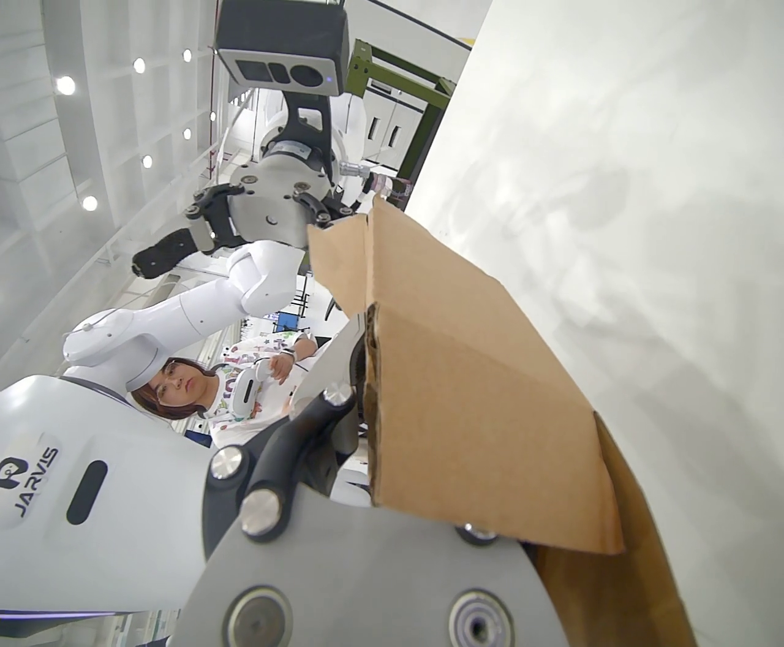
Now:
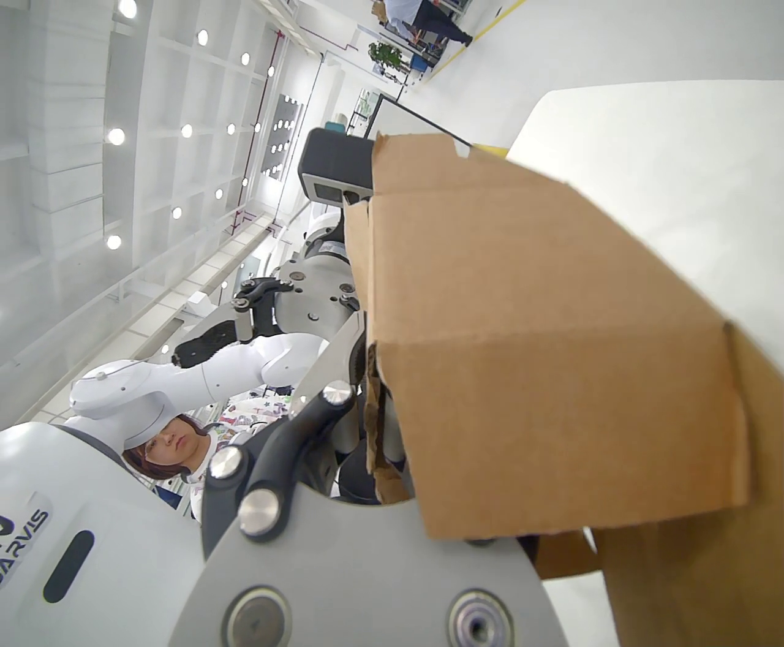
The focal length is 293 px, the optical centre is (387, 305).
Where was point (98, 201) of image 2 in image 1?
[63, 162]
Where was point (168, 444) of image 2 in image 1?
[178, 387]
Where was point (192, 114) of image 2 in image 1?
[141, 45]
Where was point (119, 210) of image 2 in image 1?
[87, 168]
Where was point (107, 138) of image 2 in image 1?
[57, 89]
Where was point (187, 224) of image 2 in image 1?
[161, 173]
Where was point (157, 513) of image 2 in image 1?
[165, 441]
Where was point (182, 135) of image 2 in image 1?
[135, 72]
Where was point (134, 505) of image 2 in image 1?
[141, 435]
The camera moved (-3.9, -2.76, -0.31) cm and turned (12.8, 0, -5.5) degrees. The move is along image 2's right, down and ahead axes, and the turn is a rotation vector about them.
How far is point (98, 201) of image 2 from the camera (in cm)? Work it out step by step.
Same point in image 1: (63, 162)
Lens distortion: too large to triangulate
Depth by eye ≈ 341.4 cm
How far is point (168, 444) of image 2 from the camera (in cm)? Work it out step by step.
Same point in image 1: (178, 387)
Lens distortion: too large to triangulate
Depth by eye ≈ 80.1 cm
